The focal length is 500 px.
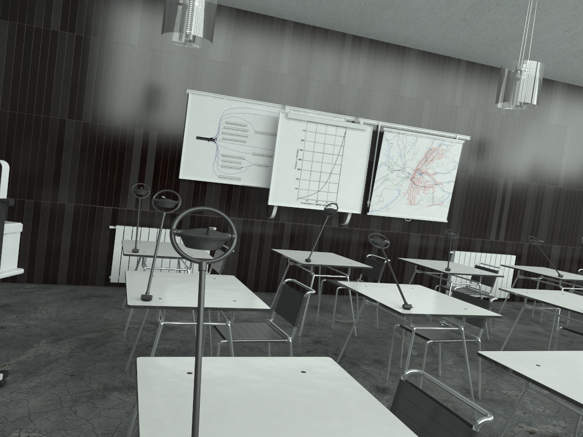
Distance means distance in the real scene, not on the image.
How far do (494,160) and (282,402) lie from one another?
642cm

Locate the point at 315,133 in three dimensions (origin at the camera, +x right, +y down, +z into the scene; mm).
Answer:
(277, -999, 5926)

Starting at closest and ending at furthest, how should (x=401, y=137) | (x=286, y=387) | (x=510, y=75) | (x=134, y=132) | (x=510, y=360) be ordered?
(x=286, y=387) < (x=510, y=360) < (x=510, y=75) < (x=134, y=132) < (x=401, y=137)

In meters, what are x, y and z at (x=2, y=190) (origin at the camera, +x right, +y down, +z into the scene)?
(-1.43, -0.14, 2.50)

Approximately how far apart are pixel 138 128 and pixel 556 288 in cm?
642

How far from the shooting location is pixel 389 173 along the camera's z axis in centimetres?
640

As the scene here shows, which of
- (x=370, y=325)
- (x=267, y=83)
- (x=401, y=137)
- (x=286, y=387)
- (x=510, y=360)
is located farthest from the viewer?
(x=401, y=137)

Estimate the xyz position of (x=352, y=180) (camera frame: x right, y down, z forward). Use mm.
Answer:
(743, -460, 6129)

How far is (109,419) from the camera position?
2.61m

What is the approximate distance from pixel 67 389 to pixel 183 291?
3.00ft

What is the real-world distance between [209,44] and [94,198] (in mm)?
2502

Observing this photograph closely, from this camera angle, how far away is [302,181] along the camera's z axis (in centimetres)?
592

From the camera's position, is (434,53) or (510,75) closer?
(510,75)

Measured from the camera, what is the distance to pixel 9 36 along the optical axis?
506 centimetres

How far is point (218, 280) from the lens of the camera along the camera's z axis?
3.18 metres

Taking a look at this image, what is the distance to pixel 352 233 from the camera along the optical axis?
6.44 metres

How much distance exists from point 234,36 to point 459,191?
359 cm

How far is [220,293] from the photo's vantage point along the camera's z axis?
2.80 meters

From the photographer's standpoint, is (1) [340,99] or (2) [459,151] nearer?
(1) [340,99]

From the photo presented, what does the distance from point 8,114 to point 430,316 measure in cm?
457

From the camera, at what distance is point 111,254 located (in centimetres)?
553

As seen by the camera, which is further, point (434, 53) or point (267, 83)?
point (434, 53)

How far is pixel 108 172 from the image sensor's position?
17.8 feet
